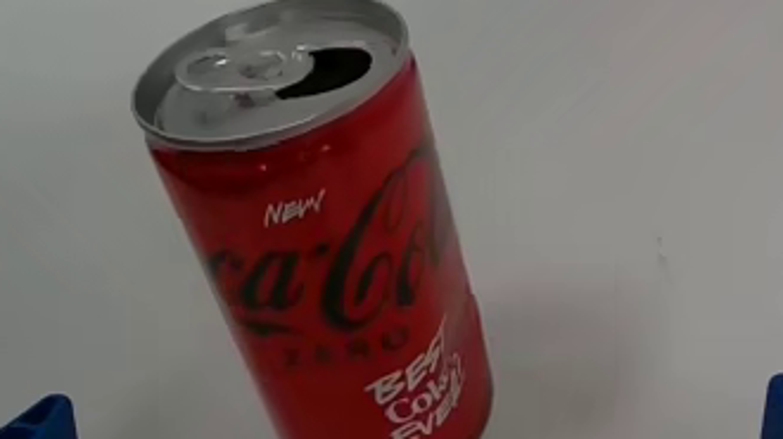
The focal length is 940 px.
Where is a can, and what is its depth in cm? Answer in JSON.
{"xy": [307, 172], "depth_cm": 15.6}
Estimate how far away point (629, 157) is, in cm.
29.6
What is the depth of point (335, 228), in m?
0.162
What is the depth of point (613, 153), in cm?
30.0
